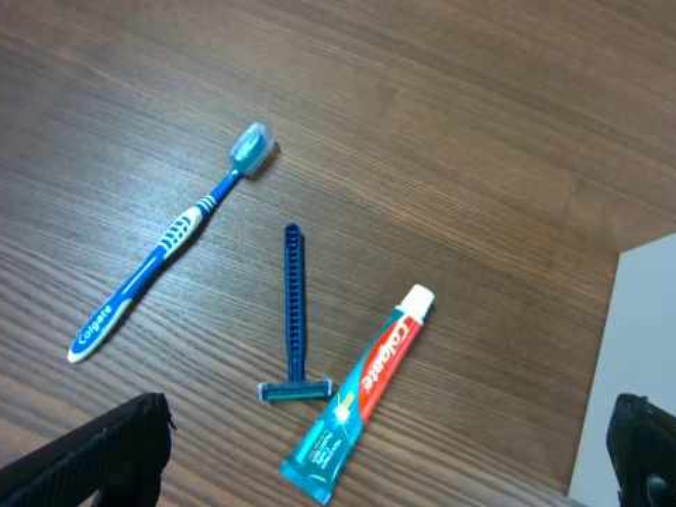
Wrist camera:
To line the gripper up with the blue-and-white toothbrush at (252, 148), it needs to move 3.7 inches to the left.
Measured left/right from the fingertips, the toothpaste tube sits 1.9 inches to the left.
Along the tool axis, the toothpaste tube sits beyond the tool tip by 4.7 inches.
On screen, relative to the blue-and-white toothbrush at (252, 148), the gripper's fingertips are lower.
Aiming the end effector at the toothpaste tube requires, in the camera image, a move down.
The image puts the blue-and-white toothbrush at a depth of 12.0 inches.
